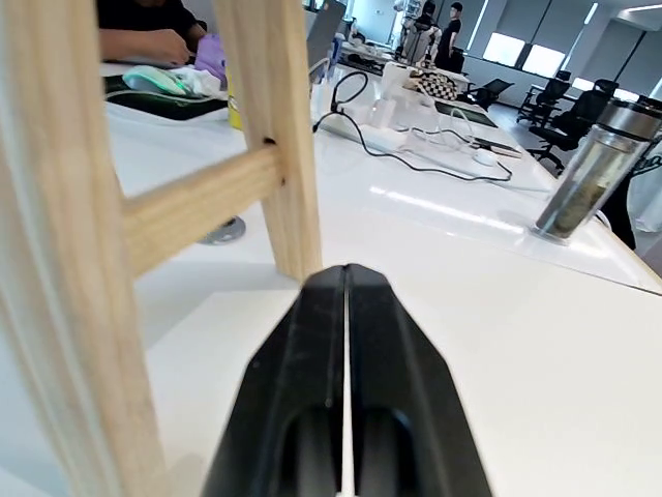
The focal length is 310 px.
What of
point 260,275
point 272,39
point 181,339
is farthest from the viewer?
point 260,275

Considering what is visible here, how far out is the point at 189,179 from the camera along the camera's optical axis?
131mm

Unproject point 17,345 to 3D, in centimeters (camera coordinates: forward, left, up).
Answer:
(8.1, 8.3, -2.1)

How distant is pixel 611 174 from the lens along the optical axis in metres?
0.395

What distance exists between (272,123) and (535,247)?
0.418m

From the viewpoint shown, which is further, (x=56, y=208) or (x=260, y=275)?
(x=260, y=275)

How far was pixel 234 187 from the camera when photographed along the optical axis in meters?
0.151

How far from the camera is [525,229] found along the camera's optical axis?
0.493 meters

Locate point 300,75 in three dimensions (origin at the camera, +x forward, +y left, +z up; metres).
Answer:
(0.162, 0.018, 0.098)

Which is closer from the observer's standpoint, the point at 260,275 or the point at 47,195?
the point at 47,195

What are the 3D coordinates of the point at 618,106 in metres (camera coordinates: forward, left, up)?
(0.371, -0.338, 0.189)

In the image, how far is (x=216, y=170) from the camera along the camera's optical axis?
0.144 m

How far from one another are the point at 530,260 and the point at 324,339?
0.430 meters

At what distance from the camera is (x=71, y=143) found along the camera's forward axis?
66 mm

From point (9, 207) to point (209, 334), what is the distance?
156mm

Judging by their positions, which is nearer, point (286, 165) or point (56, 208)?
point (56, 208)

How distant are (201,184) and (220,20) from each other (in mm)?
91

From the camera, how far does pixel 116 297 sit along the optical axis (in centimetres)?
8.5

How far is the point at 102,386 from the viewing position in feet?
0.283

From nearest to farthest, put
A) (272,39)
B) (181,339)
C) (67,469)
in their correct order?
(67,469)
(272,39)
(181,339)

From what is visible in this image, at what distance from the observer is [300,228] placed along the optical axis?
21.9 cm

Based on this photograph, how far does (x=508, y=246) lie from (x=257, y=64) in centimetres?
39.1

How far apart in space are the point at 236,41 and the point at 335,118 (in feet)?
1.874
